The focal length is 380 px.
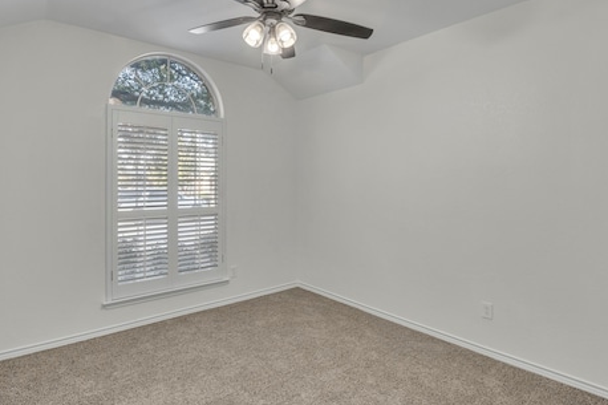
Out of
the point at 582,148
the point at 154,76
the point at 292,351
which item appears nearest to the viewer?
the point at 582,148

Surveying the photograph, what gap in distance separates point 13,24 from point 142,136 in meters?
1.22

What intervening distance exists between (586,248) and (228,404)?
8.02ft

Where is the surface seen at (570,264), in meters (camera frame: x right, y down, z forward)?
(1.74, 0.40, 2.57)

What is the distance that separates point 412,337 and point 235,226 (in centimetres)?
208

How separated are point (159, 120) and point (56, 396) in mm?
2293

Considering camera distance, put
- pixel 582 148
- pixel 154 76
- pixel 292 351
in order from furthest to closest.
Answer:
pixel 154 76 → pixel 292 351 → pixel 582 148

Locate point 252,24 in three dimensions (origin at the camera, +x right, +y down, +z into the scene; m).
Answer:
(-0.31, -1.06, 2.20)

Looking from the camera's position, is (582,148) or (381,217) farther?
(381,217)

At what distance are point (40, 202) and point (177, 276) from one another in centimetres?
136

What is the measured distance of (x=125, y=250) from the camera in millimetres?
3392

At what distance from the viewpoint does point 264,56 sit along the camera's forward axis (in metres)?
3.87

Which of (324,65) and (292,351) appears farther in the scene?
(324,65)

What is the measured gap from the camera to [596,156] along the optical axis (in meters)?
2.42

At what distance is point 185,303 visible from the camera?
12.5 feet

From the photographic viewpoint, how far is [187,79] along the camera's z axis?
12.5 ft

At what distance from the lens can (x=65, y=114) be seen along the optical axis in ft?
9.92

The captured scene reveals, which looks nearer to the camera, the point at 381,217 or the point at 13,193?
the point at 13,193

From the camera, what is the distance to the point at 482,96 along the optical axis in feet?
9.68

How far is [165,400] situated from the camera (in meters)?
2.36

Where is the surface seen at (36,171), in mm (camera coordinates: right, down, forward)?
(-2113, -245, 2909)

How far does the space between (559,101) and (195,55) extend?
3.13 meters

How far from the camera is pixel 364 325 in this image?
141 inches
